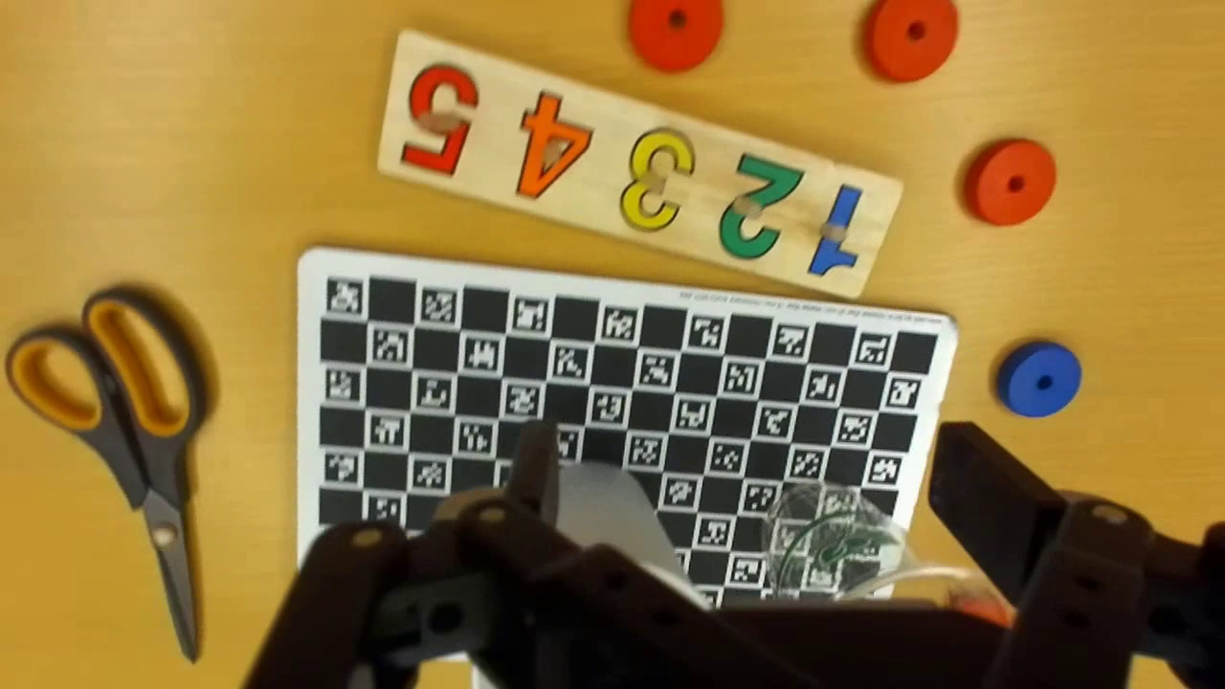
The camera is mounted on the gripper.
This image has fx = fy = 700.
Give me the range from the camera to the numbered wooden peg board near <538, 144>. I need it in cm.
28.8 cm
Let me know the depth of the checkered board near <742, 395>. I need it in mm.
330 mm
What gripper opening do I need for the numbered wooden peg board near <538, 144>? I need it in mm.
55 mm
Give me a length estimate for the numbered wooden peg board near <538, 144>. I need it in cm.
21.5 cm
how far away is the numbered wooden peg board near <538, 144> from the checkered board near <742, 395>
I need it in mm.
146 mm
